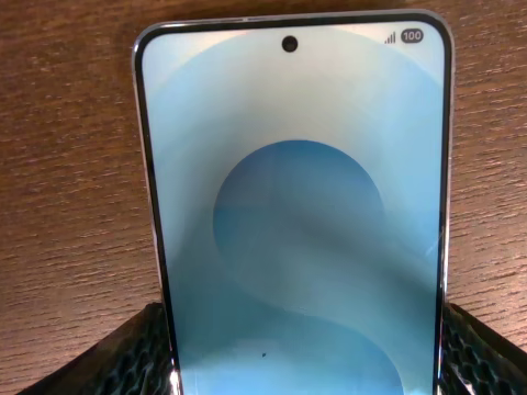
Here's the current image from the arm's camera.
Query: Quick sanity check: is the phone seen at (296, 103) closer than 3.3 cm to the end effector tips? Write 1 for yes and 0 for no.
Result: 0
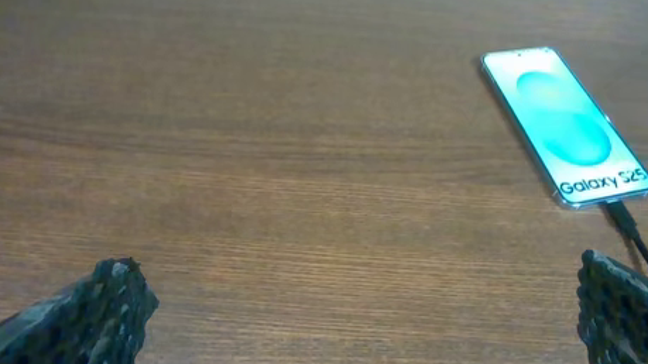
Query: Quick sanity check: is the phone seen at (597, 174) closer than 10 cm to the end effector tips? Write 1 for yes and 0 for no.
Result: 0
